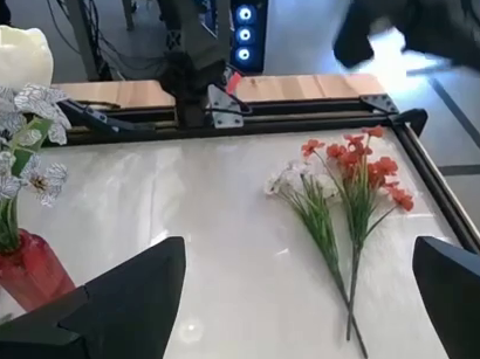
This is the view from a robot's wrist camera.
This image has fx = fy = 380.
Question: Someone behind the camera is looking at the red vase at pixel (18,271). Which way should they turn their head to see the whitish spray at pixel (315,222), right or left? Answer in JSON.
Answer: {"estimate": "right"}

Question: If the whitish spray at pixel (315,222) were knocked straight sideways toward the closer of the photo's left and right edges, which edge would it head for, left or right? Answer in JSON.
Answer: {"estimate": "right"}

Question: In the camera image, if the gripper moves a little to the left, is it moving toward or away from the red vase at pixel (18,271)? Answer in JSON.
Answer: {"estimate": "toward"}

